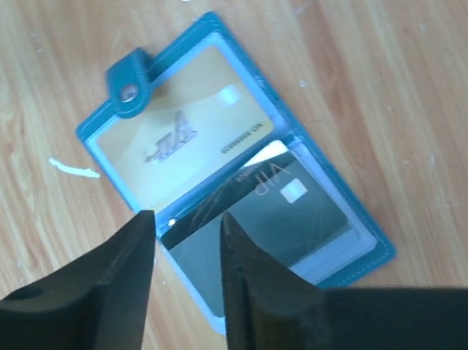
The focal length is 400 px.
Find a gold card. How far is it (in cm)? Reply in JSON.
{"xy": [202, 123], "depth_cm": 20.9}
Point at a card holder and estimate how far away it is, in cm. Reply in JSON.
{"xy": [202, 147], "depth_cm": 21.1}
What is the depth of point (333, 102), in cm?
20.3
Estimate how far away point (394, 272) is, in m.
0.209
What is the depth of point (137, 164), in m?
0.220
